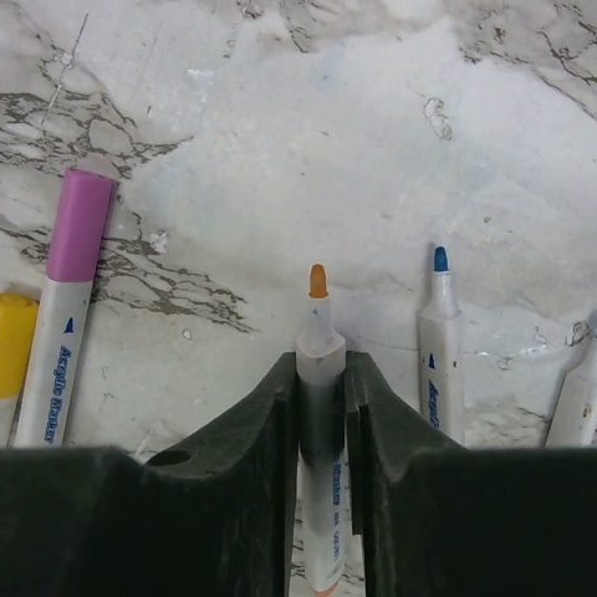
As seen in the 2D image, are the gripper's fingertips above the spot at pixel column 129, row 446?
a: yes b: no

a: yes

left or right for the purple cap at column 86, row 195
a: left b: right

a: left

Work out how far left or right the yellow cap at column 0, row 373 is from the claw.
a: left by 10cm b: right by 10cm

a: left by 10cm

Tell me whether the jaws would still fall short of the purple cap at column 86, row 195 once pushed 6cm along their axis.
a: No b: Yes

a: No

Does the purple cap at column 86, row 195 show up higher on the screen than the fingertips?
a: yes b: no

a: yes

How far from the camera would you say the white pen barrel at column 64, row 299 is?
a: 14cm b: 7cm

a: 14cm

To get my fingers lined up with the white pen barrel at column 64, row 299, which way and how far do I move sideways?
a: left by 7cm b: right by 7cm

a: left by 7cm

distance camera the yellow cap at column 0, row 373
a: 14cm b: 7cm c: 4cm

a: 14cm

